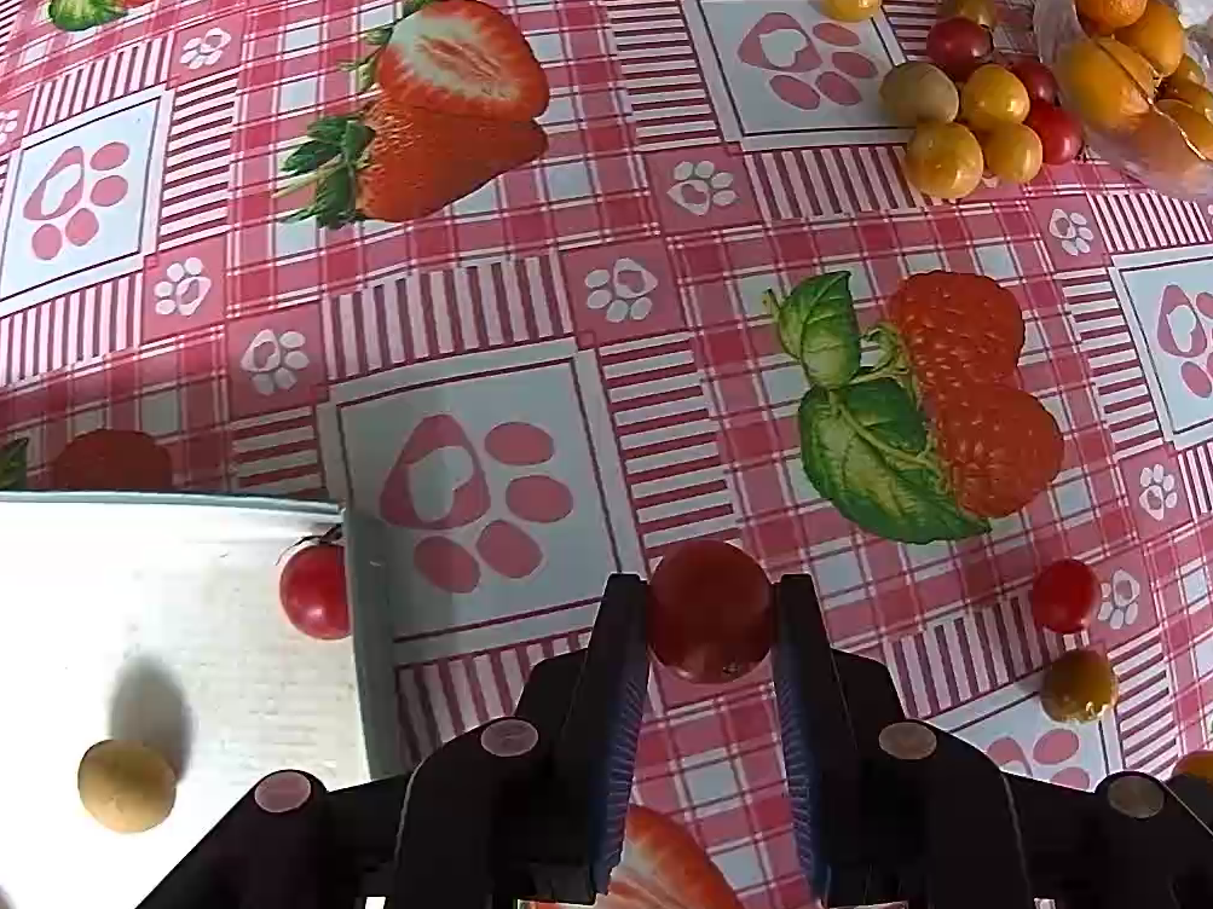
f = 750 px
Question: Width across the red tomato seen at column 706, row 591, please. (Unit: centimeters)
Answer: 1.9

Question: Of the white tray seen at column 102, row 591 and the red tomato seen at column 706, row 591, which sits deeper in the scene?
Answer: white tray

